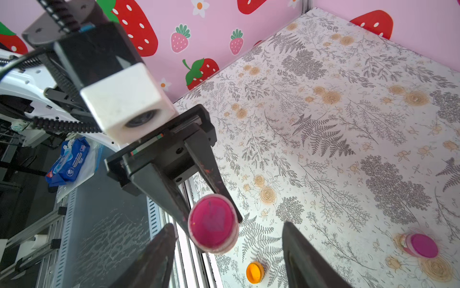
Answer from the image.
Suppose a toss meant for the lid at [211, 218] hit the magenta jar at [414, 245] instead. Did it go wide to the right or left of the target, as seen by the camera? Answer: right
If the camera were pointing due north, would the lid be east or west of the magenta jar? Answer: west
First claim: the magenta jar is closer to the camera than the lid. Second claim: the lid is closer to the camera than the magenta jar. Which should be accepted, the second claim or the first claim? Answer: the second claim
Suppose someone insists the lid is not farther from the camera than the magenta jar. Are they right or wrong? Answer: right
